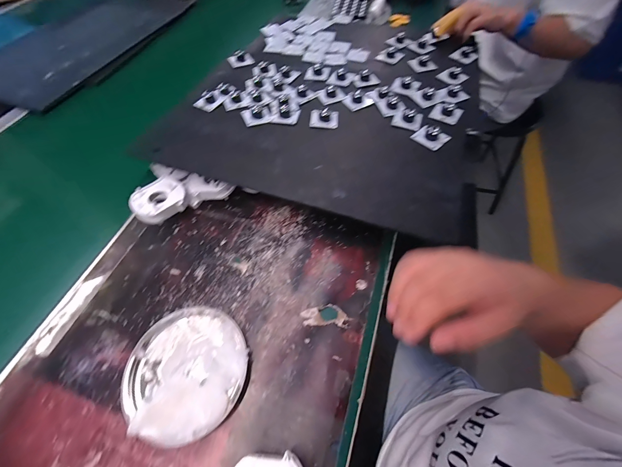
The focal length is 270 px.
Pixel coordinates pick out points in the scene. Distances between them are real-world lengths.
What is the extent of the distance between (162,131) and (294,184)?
0.227 meters

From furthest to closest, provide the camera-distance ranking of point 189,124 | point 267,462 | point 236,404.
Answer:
point 189,124 → point 236,404 → point 267,462

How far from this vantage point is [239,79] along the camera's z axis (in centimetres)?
53.4

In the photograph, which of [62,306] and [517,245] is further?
[517,245]

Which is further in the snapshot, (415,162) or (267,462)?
(415,162)

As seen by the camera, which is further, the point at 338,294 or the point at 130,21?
the point at 130,21

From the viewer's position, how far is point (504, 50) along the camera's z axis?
731 millimetres

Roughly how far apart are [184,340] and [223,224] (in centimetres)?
16.4

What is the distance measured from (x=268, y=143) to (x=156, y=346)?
30.3cm

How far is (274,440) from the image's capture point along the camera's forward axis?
265 mm

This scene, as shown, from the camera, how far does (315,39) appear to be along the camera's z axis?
1.993 ft

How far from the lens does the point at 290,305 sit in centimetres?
33.2

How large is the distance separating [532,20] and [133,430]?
93.6 centimetres

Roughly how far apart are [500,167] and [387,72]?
969 mm

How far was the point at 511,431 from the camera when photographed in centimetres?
21.8

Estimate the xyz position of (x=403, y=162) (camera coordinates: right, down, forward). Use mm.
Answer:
(133, -103, 388)

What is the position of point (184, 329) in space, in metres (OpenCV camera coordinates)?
(-0.151, 0.115, 0.321)

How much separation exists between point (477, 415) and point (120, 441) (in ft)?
1.140

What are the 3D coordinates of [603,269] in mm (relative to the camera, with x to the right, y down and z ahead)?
(1136, 139, 1042)

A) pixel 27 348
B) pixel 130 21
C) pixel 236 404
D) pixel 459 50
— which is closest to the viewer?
pixel 236 404

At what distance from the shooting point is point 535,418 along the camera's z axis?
0.213m

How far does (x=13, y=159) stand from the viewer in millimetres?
612

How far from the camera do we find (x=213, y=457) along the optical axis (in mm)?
259
